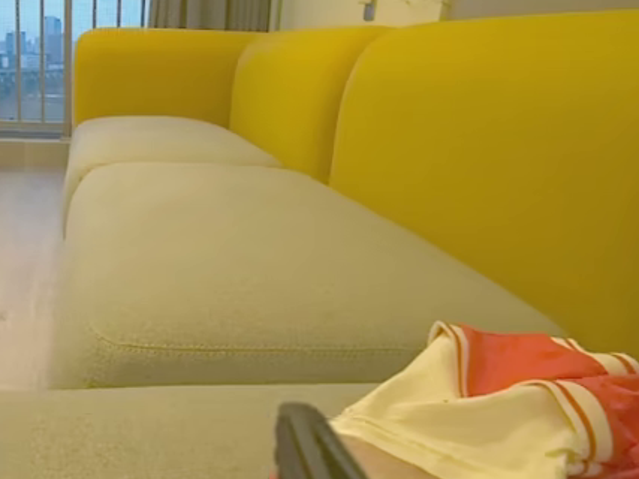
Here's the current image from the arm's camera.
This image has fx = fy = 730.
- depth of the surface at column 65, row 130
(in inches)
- 155.2 in.
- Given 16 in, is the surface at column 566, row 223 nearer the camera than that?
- No.
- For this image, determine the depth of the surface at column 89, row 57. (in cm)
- 287.8 cm.
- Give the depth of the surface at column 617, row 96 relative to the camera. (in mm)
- 944 mm.
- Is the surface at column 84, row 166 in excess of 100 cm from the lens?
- Yes.
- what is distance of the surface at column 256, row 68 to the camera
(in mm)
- 2587 mm.
